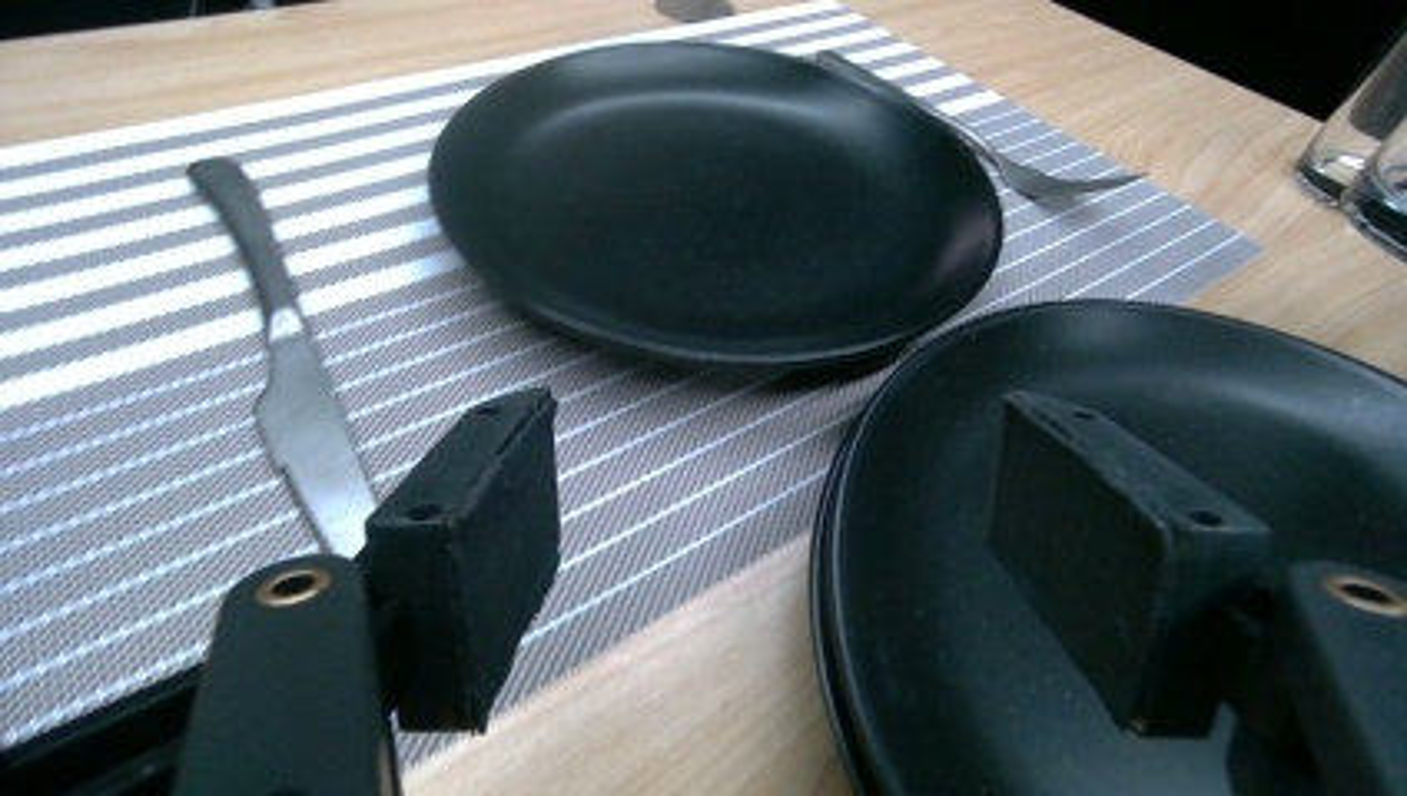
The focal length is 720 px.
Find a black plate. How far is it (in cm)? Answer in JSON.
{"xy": [725, 213], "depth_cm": 28.5}
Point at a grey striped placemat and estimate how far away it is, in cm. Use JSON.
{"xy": [147, 509], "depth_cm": 18.6}
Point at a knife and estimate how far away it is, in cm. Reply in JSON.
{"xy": [300, 416], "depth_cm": 20.8}
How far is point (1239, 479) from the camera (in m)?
0.208
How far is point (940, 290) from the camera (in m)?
0.245
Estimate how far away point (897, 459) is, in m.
0.181
